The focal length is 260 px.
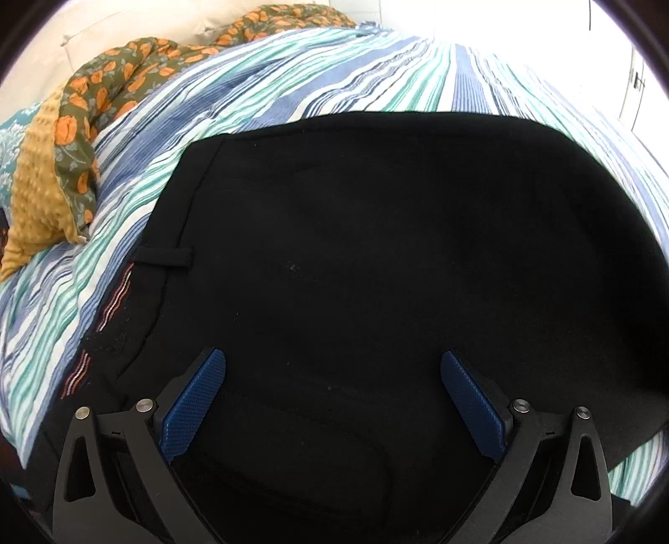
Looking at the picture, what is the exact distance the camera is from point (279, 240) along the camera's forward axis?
0.123 meters

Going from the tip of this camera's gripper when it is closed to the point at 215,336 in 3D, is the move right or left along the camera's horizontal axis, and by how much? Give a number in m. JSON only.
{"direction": "left", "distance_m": 0.053}

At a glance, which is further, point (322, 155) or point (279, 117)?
point (279, 117)

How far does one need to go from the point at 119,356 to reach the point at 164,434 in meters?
0.078

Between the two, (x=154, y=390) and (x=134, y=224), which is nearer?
(x=154, y=390)

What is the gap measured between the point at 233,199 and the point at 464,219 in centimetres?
12.9

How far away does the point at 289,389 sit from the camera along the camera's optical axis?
9.6 cm

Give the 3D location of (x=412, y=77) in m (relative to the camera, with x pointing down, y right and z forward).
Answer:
(-0.282, 0.116, 0.271)

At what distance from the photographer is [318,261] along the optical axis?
11.7 cm

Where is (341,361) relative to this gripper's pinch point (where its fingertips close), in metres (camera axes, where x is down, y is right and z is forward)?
(0.000, 0.005, -0.030)

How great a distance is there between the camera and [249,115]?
237 mm

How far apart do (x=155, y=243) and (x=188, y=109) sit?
27.0 cm

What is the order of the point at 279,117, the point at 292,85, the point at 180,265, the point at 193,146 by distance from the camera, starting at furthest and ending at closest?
the point at 292,85 → the point at 279,117 → the point at 193,146 → the point at 180,265

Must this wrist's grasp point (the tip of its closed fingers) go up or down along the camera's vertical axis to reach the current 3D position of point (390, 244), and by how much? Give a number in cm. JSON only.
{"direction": "up", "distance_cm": 5.0}

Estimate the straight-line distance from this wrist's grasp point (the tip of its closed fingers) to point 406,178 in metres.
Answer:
0.098

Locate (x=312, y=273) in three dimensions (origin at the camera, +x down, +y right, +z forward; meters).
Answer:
(-0.001, -0.008, 0.115)

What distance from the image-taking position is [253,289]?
0.113m

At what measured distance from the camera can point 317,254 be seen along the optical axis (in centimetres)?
11.8

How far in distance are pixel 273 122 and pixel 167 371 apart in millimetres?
226

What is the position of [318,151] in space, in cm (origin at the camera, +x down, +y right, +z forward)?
(-7.7, -0.8, 14.7)

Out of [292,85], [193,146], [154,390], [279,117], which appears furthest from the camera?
[292,85]

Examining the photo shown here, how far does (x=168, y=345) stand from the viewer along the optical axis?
10.4cm

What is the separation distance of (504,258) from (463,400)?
73mm

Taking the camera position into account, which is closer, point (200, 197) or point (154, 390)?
point (154, 390)

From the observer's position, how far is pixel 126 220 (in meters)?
0.163

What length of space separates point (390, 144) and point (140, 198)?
0.697 feet

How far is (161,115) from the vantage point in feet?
0.820
